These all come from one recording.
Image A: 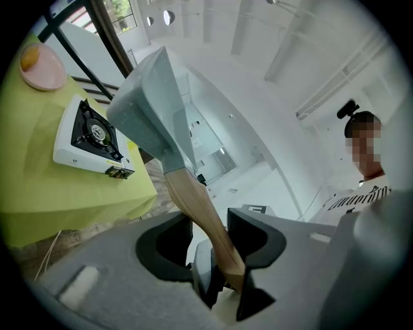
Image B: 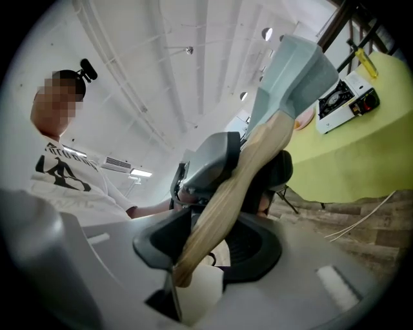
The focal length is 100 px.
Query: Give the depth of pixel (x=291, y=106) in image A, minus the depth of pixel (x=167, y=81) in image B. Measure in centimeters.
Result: -63 cm
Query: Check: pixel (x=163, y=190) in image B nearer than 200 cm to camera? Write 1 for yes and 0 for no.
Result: 0
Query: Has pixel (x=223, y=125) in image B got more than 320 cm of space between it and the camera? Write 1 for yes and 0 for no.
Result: 1
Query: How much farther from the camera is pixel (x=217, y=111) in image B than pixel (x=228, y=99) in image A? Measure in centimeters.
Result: 400 cm
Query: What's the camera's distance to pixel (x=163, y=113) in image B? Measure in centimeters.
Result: 314 cm
